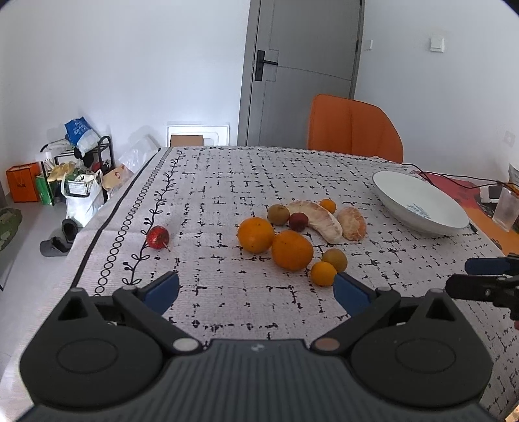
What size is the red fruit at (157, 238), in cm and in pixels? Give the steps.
Real size ≈ 2.5 cm
Edge pixels: (157, 225), (157, 249)
Size in the image = 249 - 225 = 24 px
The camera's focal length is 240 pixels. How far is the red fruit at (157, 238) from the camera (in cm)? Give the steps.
Depth = focal length · real size / size in the image = 240 · 2.5 / 24 = 25.0 cm
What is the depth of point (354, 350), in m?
0.06
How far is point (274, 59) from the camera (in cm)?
147.0
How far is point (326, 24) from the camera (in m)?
1.34
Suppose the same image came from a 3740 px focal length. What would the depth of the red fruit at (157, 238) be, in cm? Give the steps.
Depth = focal length · real size / size in the image = 3740 · 2.5 / 24 = 389.6 cm
